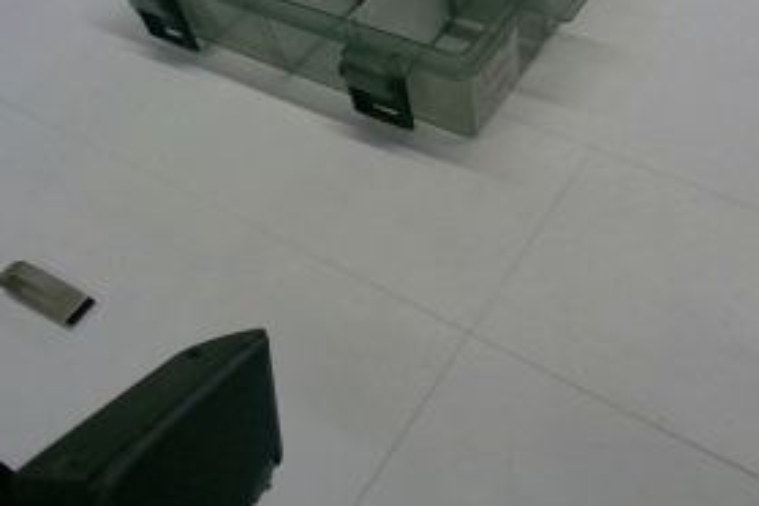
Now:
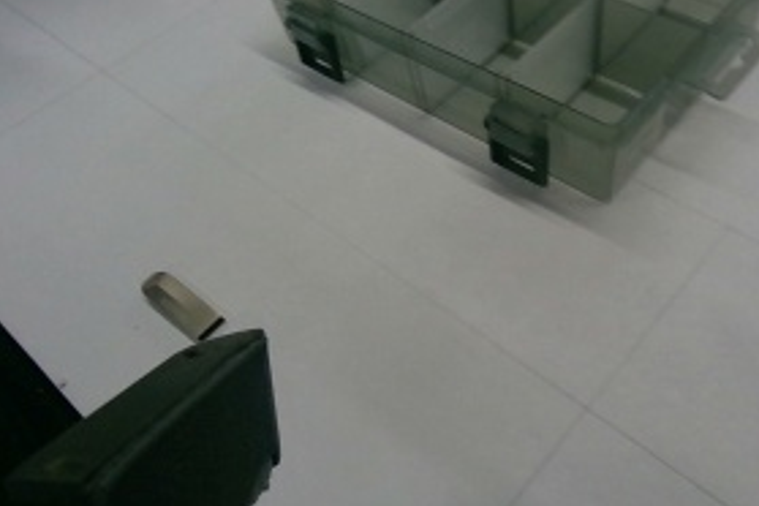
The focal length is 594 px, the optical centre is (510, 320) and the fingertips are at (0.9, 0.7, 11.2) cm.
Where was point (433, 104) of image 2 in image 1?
[293, 63]
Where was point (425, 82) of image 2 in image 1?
[279, 39]
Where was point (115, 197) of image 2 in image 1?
out of view
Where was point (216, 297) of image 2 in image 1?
[83, 279]
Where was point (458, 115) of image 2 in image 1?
[320, 71]
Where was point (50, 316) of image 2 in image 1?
out of view
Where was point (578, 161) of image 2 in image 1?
[438, 99]
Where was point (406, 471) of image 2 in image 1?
[296, 420]
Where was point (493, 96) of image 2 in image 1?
[343, 41]
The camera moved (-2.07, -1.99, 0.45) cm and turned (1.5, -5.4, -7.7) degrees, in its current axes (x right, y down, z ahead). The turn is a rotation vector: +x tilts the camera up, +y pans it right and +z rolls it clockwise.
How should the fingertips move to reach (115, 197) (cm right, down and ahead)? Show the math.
In image 1: out of view, so can't triangulate
Depth ≈ 25.7 cm
Right of the camera ≈ -17.3 cm
Down from the camera ≈ -5.4 cm
Offset = (right, down, depth) - fingertips = (-17.3, -5.4, 25.7) - (0.9, 0.7, 11.2) = (-18.2, -6.1, 14.5) cm
Is that point where the fingertips would close? no
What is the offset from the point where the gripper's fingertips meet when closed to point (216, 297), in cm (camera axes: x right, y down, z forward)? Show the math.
In image 1: (83, 279)
Lens distortion: small
Without the rotation = (83, 279) rotated by (-1.5, 5.4, 7.7) degrees = (171, 247)
Parallax in y = 247 - 297 = -50 px
Pixels from centre = 247 - 320 = -73 px
Depth = (focal length · move down - pixels from centre · move ahead) / parallax = (594 · (-1.99) - (-73) · 0.45) / (-50) = (-1182.06 - (-32.85)) / (-50) = -1149.21 / (-50) = 23.0 cm
Right of the camera = (x - centre x) · depth / focal length = (216 - 510) · 23.0 / 594 = -11.4 cm
Down from the camera = (y - centre y) · depth / focal length = (297 - 320) · 23.0 / 594 = -0.9 cm
Offset = (right, down, depth) - fingertips = (-11.4, -0.9, 23.0) - (0.9, 0.7, 11.2) = (-12.3, -1.6, 11.8) cm
Is that point where the fingertips would close? no
